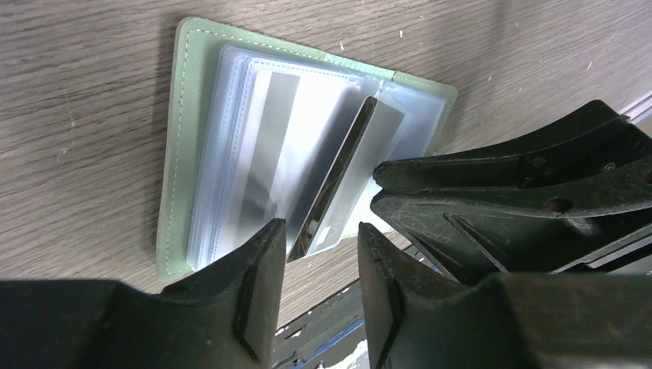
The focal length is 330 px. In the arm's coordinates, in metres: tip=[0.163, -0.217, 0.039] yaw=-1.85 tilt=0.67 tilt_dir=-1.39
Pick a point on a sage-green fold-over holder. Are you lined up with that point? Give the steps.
Sage-green fold-over holder: at (204, 34)
Going straight down, the gripper lands at: (303, 210)
Error right in the picture ≈ -0.030 m
Error up in the picture ≈ 0.079 m
Picture right, in the arm's axes = (cos(yaw), sin(yaw)) = (cos(-1.85), sin(-1.85)) = (-0.276, -0.961)
Picture up, in the arm's axes = (-sin(yaw), cos(yaw)) = (0.961, -0.276)
Move = error right * picture right + error up * picture up = -0.030 * (-0.276, -0.961) + 0.079 * (0.961, -0.276) = (0.084, 0.007) m
New position = tip + move = (0.163, -0.217) + (0.084, 0.007) = (0.247, -0.210) m
Length of the move = sqrt(0.084^2 + 0.007^2) = 0.084 m
Lined up (within 0.02 m)? 0.084 >= 0.02, so no
